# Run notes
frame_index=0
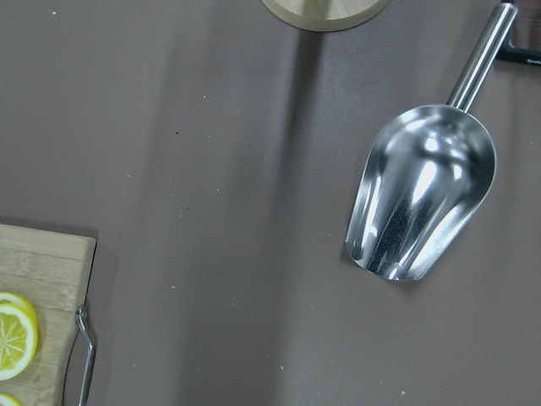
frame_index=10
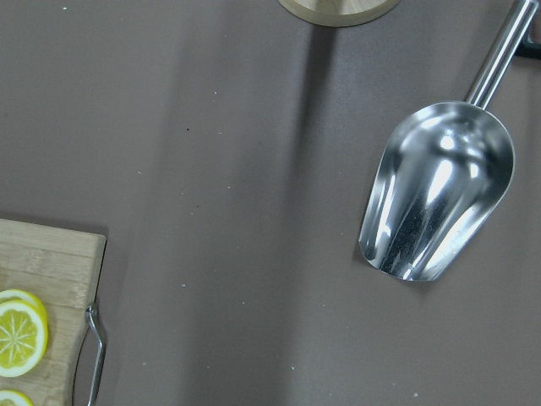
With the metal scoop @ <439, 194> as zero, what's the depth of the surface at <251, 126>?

1.9 inches

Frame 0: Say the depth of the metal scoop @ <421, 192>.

12.7 inches

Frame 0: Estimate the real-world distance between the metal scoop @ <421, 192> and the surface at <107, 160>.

11.2 inches

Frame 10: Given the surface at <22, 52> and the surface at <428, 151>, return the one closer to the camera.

The surface at <428, 151>

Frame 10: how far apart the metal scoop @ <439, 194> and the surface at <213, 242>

7.7 inches

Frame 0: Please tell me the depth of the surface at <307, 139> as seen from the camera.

14.2 inches

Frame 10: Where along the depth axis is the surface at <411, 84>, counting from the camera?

14.0 inches

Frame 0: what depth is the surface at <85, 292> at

13.8 inches

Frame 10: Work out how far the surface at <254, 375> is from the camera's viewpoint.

13.2 inches

